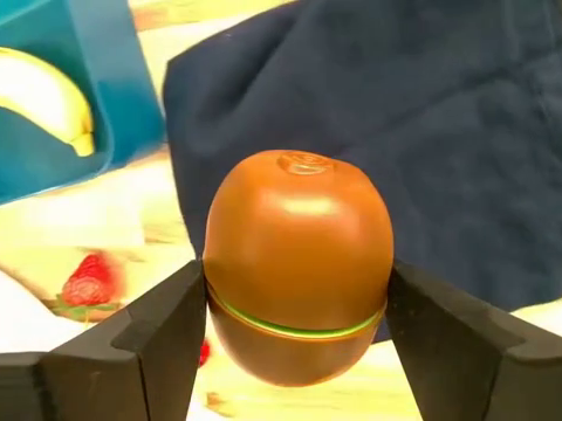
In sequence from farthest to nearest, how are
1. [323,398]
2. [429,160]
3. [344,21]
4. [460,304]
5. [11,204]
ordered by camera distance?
1. [11,204]
2. [323,398]
3. [429,160]
4. [344,21]
5. [460,304]

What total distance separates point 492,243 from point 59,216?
11.01 inches

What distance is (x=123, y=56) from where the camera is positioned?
19.8 cm

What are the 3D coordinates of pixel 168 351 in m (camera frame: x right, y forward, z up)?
(-0.021, 0.070, -0.026)

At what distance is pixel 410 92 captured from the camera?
0.639 ft

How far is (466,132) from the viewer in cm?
19.5

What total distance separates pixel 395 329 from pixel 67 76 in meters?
0.25

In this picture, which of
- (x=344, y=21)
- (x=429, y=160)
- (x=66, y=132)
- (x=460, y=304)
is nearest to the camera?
(x=460, y=304)

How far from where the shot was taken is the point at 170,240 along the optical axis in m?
0.25

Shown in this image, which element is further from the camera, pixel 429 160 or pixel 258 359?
pixel 429 160

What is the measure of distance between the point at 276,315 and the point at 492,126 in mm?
163

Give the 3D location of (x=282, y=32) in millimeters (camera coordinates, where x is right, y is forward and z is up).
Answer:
(1, 185, 87)

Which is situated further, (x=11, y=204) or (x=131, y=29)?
(x=11, y=204)

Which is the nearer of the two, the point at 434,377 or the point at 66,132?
the point at 434,377

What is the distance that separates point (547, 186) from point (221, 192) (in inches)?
6.90

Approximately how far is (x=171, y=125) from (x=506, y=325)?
0.621ft

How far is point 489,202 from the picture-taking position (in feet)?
0.66

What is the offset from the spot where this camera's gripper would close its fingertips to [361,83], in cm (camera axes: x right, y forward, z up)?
(3.4, 8.2, 8.2)

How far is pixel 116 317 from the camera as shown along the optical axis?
7.0 cm

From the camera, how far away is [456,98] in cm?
19.2

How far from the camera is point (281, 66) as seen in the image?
182 millimetres

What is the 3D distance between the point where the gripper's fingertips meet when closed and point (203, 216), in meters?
0.13

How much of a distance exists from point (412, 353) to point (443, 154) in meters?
0.14

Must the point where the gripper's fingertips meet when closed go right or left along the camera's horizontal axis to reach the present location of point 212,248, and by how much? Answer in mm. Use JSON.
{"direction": "left", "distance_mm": 23}

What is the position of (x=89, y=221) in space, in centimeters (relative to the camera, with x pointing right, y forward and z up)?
(-13.6, 26.2, -0.8)

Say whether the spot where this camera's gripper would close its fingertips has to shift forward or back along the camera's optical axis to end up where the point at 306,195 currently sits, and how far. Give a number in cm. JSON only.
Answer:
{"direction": "back", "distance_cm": 2.4}

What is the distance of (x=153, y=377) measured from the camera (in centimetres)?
6.4
